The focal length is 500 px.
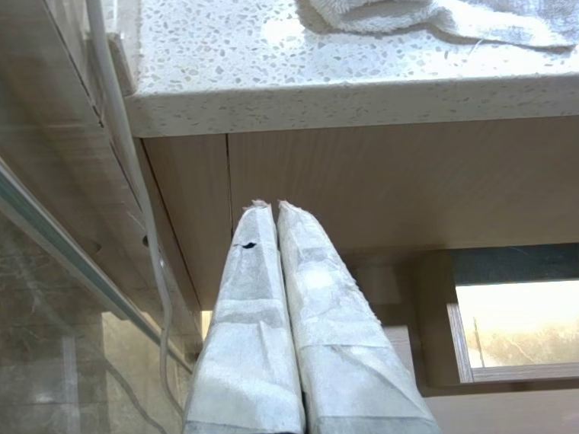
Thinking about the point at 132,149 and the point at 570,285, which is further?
the point at 570,285

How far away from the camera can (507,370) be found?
2.192 feet

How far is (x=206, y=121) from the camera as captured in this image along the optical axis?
0.27 meters

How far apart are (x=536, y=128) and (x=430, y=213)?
5.96 inches

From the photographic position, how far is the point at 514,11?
280 millimetres

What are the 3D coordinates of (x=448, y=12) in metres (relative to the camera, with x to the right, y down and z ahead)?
(0.079, -0.104, 0.270)

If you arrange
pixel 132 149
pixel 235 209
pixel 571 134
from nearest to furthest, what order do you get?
pixel 132 149, pixel 571 134, pixel 235 209

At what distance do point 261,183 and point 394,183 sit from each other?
112 millimetres

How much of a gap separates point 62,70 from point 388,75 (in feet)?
0.52

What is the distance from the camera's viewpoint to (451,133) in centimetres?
35.9

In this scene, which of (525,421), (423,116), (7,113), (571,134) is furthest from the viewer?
(525,421)

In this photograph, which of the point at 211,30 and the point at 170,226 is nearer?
the point at 211,30

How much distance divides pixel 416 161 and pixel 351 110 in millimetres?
131

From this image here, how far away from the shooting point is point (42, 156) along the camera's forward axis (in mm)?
235

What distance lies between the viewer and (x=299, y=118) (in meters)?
0.28

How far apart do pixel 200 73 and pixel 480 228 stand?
0.40m

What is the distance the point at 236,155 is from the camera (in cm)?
35.9

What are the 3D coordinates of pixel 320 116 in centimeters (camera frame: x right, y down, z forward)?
(1.5, -5.5, 28.1)

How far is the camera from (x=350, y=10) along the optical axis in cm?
26.6

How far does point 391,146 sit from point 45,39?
0.25 metres

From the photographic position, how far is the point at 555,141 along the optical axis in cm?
38.4

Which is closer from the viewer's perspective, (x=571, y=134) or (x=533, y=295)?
(x=571, y=134)

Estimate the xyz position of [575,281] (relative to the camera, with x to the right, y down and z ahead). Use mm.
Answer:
(485, 113, 904)
